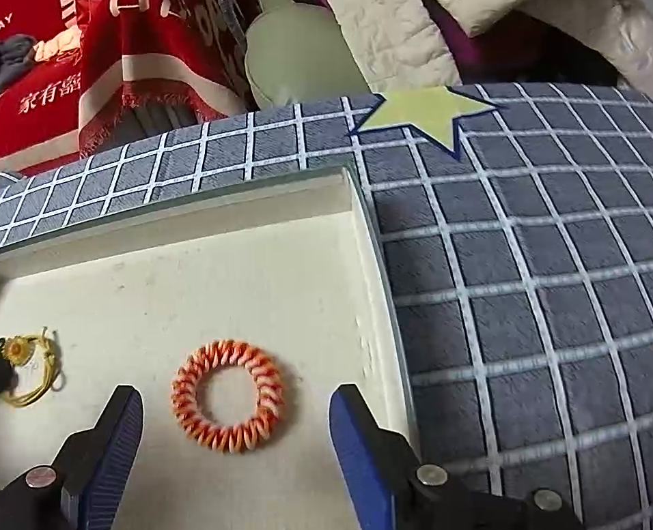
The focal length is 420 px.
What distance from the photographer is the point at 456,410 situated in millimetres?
174

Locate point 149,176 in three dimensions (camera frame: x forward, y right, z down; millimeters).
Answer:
(310, -139, -73)

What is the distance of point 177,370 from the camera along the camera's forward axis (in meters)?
0.199

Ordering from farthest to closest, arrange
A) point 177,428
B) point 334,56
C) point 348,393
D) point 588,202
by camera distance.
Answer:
point 334,56 → point 588,202 → point 177,428 → point 348,393

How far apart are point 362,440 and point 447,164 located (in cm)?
22.2

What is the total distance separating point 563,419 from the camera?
0.533 feet

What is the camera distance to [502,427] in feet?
0.543

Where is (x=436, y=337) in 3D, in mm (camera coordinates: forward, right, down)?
(197, 54, 34)

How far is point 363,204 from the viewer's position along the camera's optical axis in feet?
0.697

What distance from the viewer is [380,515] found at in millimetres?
73

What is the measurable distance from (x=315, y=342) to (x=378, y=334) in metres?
0.031

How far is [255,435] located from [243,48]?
2.208 ft

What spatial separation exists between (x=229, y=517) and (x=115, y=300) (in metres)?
0.149

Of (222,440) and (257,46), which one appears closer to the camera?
(222,440)

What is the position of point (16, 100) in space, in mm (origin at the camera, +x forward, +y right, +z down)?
(804, -767, -450)

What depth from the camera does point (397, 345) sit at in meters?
0.163

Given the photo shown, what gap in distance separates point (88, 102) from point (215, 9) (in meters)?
0.390

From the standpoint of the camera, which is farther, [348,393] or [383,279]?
[383,279]

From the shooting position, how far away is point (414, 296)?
213 mm

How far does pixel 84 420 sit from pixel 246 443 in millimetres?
96

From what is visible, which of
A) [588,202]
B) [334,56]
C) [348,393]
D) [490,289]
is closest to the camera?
[348,393]

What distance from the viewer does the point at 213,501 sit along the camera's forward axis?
0.513ft

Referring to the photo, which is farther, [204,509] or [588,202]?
[588,202]
